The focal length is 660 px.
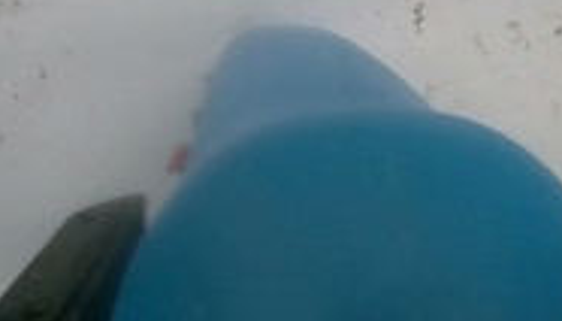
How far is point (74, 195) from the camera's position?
219mm

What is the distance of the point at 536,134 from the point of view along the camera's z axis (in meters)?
0.23

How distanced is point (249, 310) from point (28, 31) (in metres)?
0.17

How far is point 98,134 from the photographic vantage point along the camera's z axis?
0.21 metres

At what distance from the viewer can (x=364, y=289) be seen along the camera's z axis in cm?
6.1

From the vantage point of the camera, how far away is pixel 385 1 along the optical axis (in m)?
0.21

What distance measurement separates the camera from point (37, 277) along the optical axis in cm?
8.0

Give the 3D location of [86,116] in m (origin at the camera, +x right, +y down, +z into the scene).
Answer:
(-0.063, -0.014, 0.214)

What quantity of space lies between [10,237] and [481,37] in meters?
0.17

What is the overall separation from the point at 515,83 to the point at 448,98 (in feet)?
0.07

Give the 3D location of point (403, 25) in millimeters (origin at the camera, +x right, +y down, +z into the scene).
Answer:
(39, -43, 214)

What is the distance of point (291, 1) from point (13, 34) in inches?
3.46

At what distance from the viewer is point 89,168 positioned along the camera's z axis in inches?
8.55

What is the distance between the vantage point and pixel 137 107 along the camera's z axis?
0.21 m

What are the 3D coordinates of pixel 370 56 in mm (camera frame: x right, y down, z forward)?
(28, -33, 210)

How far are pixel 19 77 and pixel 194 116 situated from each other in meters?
0.06

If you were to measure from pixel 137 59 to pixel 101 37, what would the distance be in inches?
0.51

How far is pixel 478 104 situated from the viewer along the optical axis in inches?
8.73
